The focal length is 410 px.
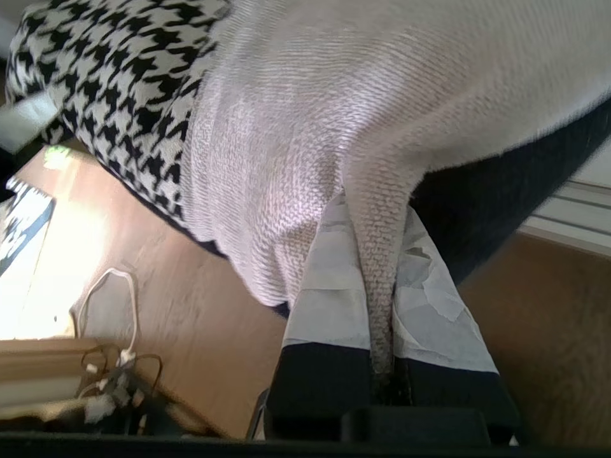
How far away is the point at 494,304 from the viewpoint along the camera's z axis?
0.748m

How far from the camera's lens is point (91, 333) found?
206.5 centimetres

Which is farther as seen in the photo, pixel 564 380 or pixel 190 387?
pixel 190 387

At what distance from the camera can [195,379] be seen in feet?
4.752

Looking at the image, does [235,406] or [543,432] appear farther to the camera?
[235,406]

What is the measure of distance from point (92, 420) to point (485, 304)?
1.554m

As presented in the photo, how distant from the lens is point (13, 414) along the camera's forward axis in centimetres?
166.3

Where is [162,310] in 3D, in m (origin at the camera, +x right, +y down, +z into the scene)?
(-0.546, 0.311, 1.610)

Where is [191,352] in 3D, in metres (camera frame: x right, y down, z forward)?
(-0.396, 0.431, 1.464)

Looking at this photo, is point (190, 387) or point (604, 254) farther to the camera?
point (190, 387)

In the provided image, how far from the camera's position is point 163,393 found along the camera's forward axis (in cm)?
158.4

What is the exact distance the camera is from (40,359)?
67.51 inches

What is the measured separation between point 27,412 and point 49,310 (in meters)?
0.855

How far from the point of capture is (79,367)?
1814mm

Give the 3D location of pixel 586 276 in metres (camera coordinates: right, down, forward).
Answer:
(0.470, 0.079, 0.658)

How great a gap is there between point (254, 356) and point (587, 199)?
951 mm

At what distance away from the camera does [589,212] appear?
626mm

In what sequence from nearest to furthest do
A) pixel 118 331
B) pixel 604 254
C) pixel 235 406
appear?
pixel 604 254 → pixel 235 406 → pixel 118 331

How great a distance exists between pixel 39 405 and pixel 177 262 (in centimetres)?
86.0

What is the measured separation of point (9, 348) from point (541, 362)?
1868 mm

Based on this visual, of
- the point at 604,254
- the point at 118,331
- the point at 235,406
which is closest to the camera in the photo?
the point at 604,254

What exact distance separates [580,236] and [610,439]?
0.321 meters

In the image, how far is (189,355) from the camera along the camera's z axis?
147.7cm
